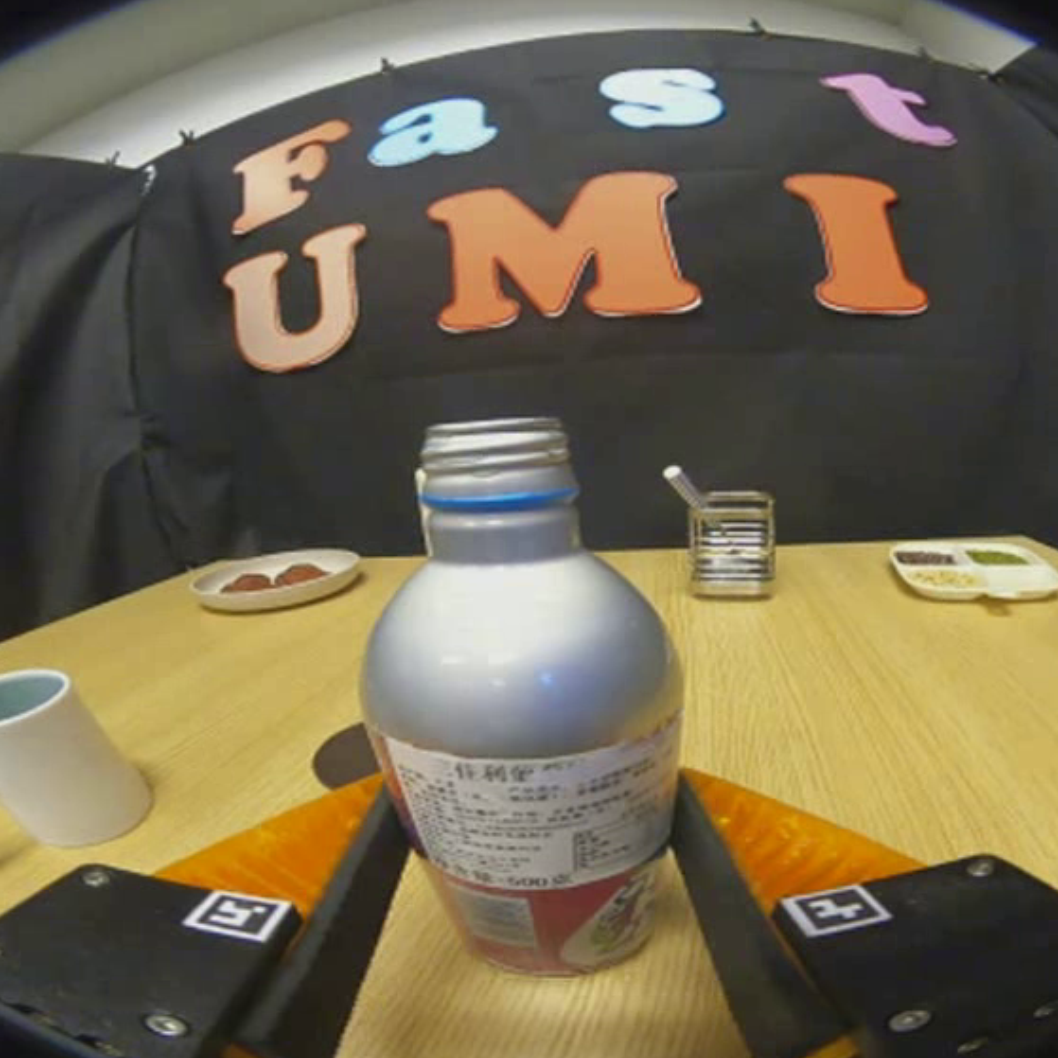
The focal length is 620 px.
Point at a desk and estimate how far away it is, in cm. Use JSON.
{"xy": [996, 731], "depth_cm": 24.8}
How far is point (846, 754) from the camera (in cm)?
26.4
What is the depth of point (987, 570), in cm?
48.6
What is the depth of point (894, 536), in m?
0.763
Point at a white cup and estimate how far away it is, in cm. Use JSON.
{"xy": [44, 754], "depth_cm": 20.7}
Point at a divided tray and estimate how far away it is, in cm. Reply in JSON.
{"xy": [977, 572], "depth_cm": 48.6}
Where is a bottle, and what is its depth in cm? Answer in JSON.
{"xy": [519, 693], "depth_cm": 10.1}
